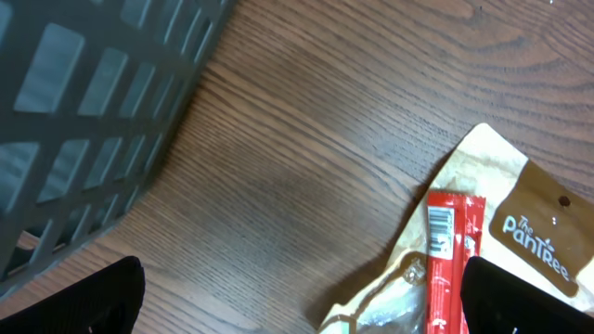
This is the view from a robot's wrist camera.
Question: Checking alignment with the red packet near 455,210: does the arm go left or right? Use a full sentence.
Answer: The side of the gripper that the red packet near 455,210 is on is the right.

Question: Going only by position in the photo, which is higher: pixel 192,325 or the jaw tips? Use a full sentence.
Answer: The jaw tips are higher in the photo.

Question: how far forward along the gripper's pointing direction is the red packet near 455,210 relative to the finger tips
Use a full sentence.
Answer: In the pointing direction, the distance still to close between the jaws and the red packet near 455,210 is 4 in.

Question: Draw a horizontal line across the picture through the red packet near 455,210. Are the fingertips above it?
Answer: No.

